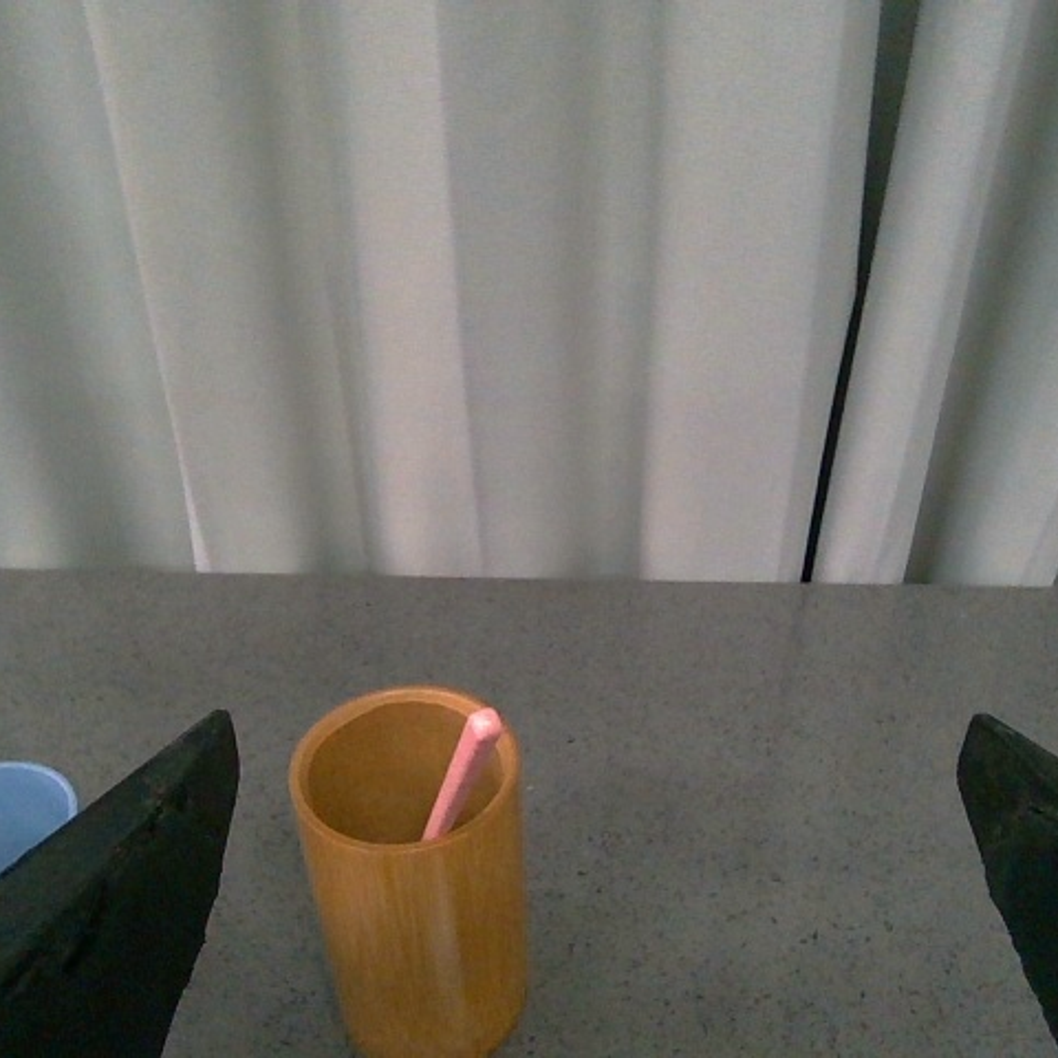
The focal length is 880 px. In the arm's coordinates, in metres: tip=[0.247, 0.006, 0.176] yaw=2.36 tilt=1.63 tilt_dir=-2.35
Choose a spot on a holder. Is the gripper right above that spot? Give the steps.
Holder: pixel (411, 929)
Where the gripper would land: below the picture
Offset right in the picture ≈ -0.046 m
Offset up in the picture ≈ 0.119 m
Picture right, in the arm's axes = (cos(yaw), sin(yaw)) = (cos(2.36), sin(2.36)) = (-0.710, 0.704)
Picture up, in the arm's axes = (-sin(yaw), cos(yaw)) = (-0.704, -0.710)
Move = offset right · picture right + offset up · picture up = -0.046 · (-0.710, 0.704) + 0.119 · (-0.704, -0.710) = (-0.051, -0.117) m
New position = tip + move = (0.247, 0.006) + (-0.051, -0.117) = (0.196, -0.111) m
Distance to move = √((-0.051)² + (-0.117)²) = 0.128 m
Lined up (within 0.02 m)? 0.128 ≥ 0.02, so no
